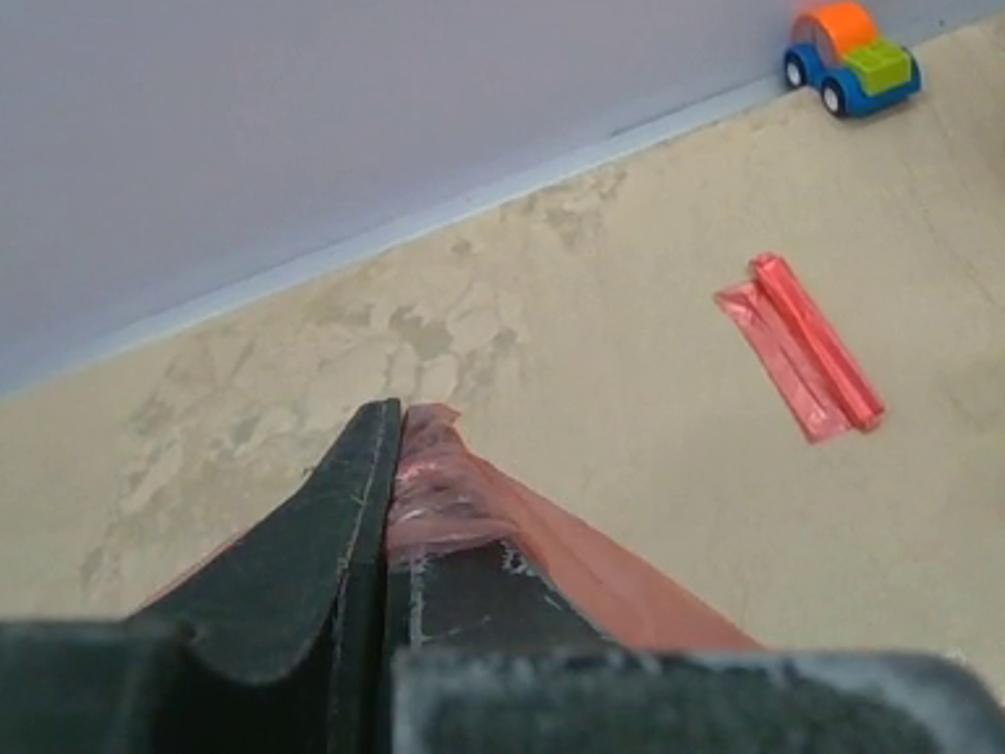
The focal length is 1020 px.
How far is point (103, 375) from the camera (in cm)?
67.0
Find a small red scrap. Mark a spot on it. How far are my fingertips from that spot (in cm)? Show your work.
Where the fingertips would meet: pixel (402, 426), depth ≈ 14.8 cm
Small red scrap: pixel (812, 367), depth ≈ 58.6 cm
Ahead = object depth - fingertip depth = 58.6 - 14.8 = 43.8 cm
Right of the fingertips ≈ 21.2 cm
Down from the fingertips ≈ 3.9 cm
Total distance = √(ahead² + right² + down²) = √(43.8² + 21.2² + 3.9²) = 48.8 cm
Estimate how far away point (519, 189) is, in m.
0.710
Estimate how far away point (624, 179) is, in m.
0.700
